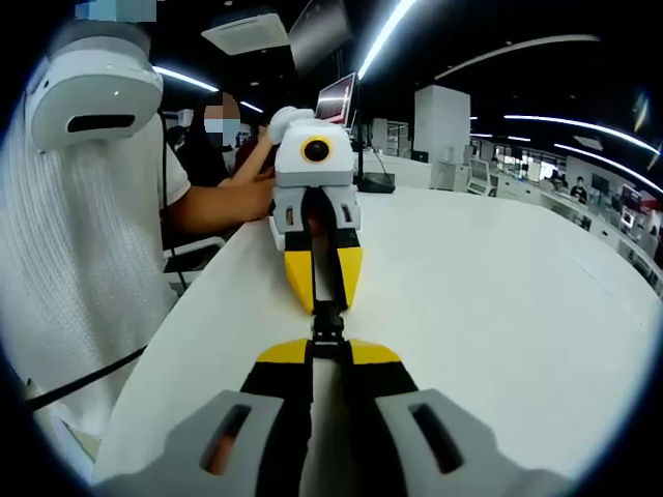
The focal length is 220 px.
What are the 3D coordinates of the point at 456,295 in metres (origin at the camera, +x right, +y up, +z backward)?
(0.114, -0.042, -0.173)

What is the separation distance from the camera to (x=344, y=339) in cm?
13.4

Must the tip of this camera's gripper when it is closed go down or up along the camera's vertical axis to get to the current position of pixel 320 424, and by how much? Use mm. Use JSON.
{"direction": "down", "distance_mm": 33}

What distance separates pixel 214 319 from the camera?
0.494ft

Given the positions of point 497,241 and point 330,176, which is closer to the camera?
point 330,176

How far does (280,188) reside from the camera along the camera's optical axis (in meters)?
0.209

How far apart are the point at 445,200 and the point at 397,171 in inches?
65.13

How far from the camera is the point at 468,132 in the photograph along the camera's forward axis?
3.548 metres

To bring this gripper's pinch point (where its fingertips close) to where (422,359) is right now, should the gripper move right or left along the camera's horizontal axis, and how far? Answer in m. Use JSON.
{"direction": "right", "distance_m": 0.047}

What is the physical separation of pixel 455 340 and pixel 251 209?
0.329 m

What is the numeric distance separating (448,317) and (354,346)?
92mm

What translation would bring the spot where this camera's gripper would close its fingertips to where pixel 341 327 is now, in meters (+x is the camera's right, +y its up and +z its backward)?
(-0.004, 0.003, -0.012)

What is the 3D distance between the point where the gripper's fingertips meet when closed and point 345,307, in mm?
37

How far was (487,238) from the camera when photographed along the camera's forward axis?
0.288m

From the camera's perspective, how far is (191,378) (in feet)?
0.327

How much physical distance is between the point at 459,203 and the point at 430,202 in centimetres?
9.6

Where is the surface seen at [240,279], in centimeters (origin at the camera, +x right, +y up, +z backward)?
(-8.8, -3.0, -20.3)

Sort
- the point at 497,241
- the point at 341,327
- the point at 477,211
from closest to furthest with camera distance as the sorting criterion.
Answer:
1. the point at 341,327
2. the point at 497,241
3. the point at 477,211

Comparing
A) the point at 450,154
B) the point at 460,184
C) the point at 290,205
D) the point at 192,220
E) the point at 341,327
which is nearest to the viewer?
the point at 341,327

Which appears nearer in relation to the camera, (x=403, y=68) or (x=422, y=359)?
(x=422, y=359)

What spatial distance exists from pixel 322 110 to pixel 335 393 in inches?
42.79

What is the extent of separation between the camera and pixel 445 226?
1.099 ft

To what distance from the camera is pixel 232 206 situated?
0.338 m

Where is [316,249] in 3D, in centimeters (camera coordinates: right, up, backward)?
(-1.6, 0.0, -25.3)

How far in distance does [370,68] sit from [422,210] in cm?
500.3

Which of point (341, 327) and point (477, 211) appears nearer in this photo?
point (341, 327)

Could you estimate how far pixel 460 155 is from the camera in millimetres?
3619
